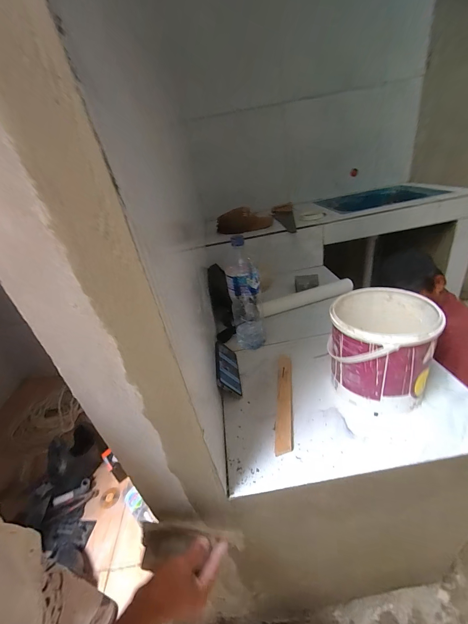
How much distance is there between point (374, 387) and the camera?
49.0 centimetres

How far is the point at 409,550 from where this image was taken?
0.637 m

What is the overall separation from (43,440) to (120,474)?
619mm

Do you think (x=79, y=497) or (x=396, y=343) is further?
(x=79, y=497)

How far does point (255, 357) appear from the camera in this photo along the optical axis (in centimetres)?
73.4

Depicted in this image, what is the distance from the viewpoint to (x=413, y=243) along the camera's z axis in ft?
4.186

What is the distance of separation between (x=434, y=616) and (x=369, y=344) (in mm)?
951

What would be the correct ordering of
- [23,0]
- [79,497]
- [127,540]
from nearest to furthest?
[23,0]
[127,540]
[79,497]

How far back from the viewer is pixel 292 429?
49.9 centimetres

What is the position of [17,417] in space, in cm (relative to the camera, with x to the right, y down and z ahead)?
(-139.9, 68.1, 171.4)

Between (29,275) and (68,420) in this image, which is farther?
(68,420)

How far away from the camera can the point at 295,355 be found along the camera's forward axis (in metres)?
0.719

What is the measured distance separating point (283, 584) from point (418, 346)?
2.254 feet

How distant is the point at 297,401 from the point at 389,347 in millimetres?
235

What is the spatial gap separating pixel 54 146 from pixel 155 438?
32.7 cm

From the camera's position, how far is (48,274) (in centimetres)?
23.3

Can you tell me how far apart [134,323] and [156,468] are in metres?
0.247

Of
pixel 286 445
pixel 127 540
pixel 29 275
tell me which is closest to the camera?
pixel 29 275

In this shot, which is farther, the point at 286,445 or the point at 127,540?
the point at 127,540

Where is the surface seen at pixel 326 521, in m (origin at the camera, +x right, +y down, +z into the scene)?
(0.180, 0.406, 0.513)

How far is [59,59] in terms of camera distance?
0.167m

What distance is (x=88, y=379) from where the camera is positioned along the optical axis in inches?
11.50

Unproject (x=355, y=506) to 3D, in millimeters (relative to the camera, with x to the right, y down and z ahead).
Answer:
(229, 364, 496)
